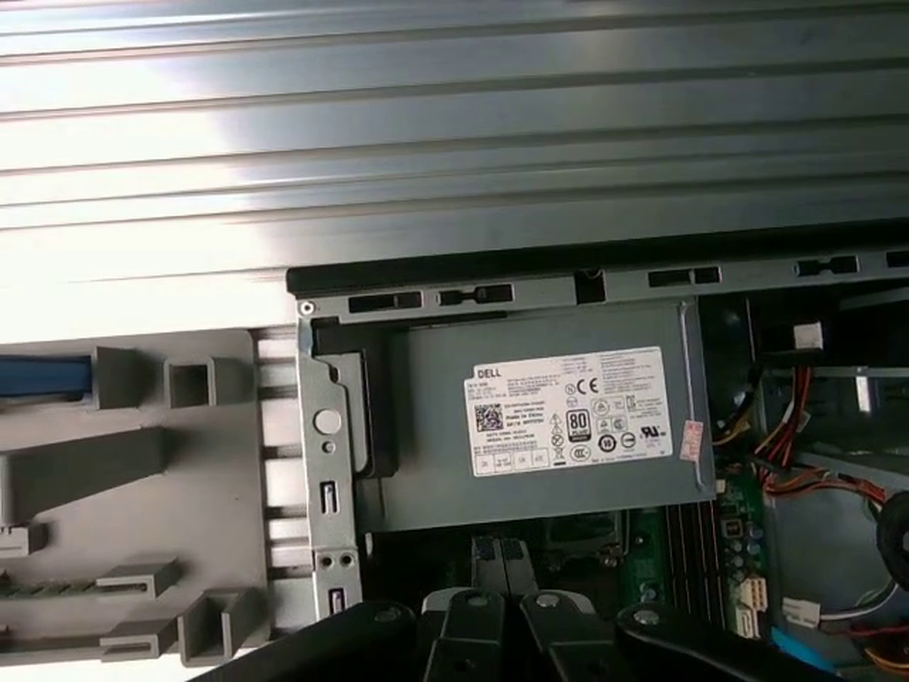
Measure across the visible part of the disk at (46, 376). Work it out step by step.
Real span: about 2.1 cm
Opposite edges: (46, 357), (46, 397)
Apparent span = 397 - 357 = 40 px
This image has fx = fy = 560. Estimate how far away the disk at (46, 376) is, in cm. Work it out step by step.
Depth = focal length * real span / apparent span = 560 * 2.1 / 40 = 29.4 cm
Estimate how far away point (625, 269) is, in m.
0.210
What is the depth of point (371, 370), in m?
0.206
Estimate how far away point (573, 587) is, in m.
0.351
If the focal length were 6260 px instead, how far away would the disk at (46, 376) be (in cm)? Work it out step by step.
Depth = focal length * real span / apparent span = 6260 * 2.1 / 40 = 328.6 cm
